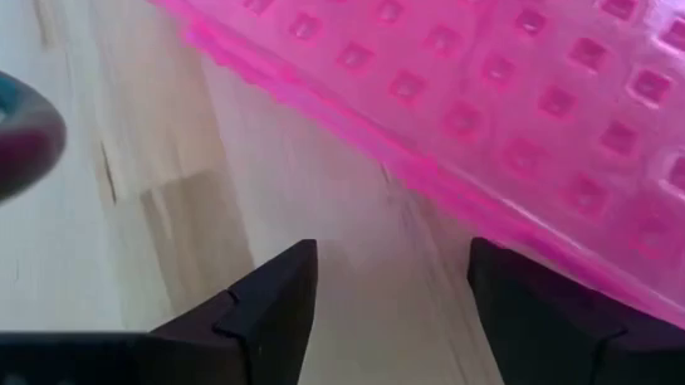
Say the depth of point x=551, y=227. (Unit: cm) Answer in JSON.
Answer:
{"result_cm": 9.3}
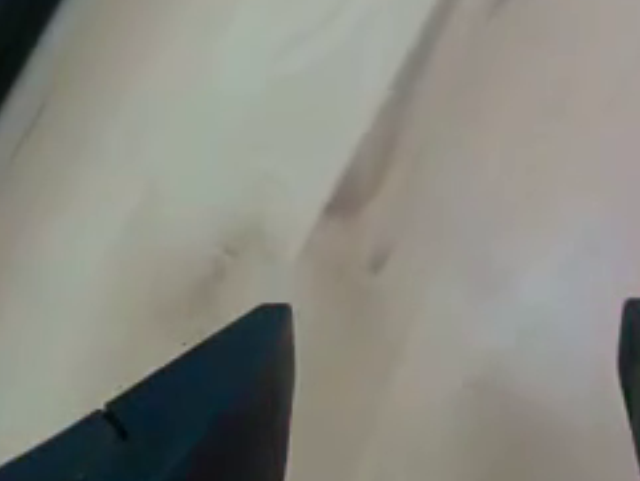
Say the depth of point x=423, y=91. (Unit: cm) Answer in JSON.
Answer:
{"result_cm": 18.2}
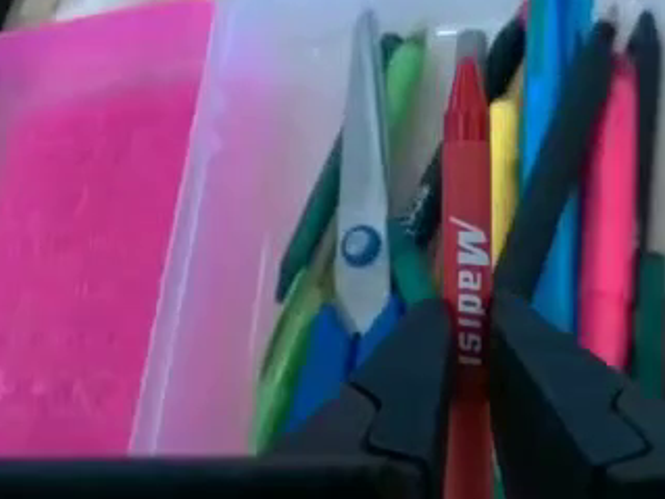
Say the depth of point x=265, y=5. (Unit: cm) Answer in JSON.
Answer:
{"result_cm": 21.6}
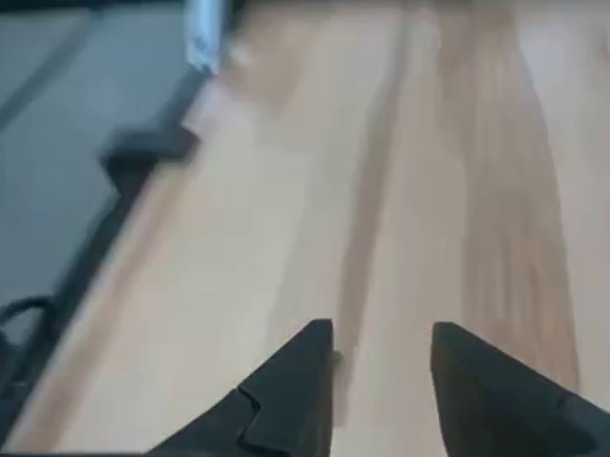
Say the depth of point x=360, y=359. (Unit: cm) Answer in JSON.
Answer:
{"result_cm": 23.2}
